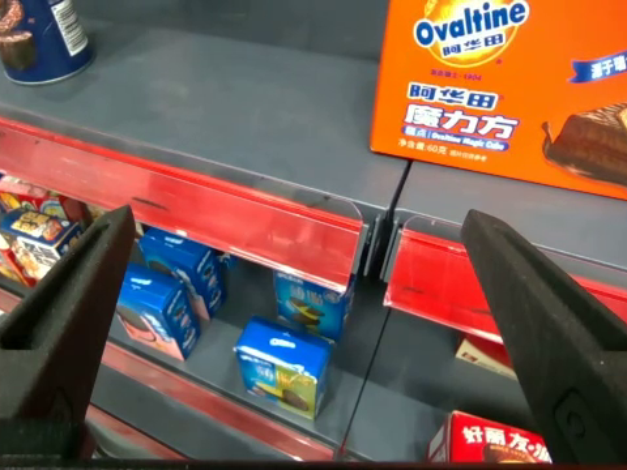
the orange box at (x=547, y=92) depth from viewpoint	0.193 m.
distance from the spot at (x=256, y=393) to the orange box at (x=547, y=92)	0.466 m.
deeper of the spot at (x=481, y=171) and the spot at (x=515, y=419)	The spot at (x=515, y=419).
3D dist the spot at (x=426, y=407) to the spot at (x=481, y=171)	0.409 m.
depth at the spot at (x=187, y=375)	0.573 m.
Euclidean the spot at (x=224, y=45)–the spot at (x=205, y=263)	0.305 m.
